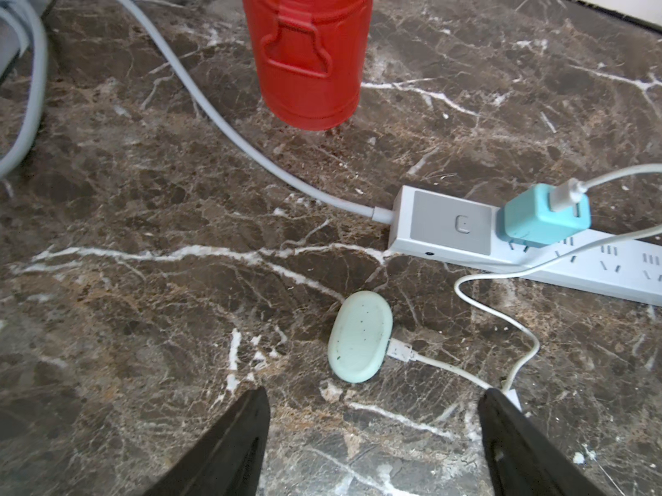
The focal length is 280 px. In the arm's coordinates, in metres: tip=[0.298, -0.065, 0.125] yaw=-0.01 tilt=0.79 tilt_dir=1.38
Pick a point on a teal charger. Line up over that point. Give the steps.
Teal charger: at (529, 222)
Where the gripper would land: (345, 374)
Offset right in the picture ≈ 0.116 m
Offset up in the picture ≈ 0.089 m
Picture right, in the arm's axes = (cos(yaw), sin(yaw)) = (cos(-0.01), sin(-0.01)) = (1.000, -0.010)
Picture up, in the arm's axes = (-sin(yaw), cos(yaw)) = (0.010, 1.000)
Move = offset right × picture right + offset up × picture up = 0.116 × (1.000, -0.010) + 0.089 × (0.010, 1.000) = (0.117, 0.088) m
Target = tip + move = (0.298, -0.065) + (0.117, 0.088) = (0.415, 0.023) m
Length of the move = √(0.117² + 0.088²) = 0.146 m
Lined up to begin with (within 0.02 m)? 0.146 ≥ 0.02, so no
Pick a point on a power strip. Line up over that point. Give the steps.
Power strip: at (441, 228)
Where the gripper would land: (345, 374)
Offset right in the picture ≈ 0.070 m
Offset up in the picture ≈ 0.096 m
Picture right, in the arm's axes = (cos(yaw), sin(yaw)) = (cos(-0.01), sin(-0.01)) = (1.000, -0.010)
Picture up, in the arm's axes = (-sin(yaw), cos(yaw)) = (0.010, 1.000)
Move = offset right × picture right + offset up × picture up = 0.070 × (1.000, -0.010) + 0.096 × (0.010, 1.000) = (0.071, 0.095) m
Target = tip + move = (0.298, -0.065) + (0.071, 0.095) = (0.369, 0.030) m
Length of the move = √(0.071² + 0.095²) = 0.119 m
Lined up to begin with (within 0.02 m)? 0.119 ≥ 0.02, so no
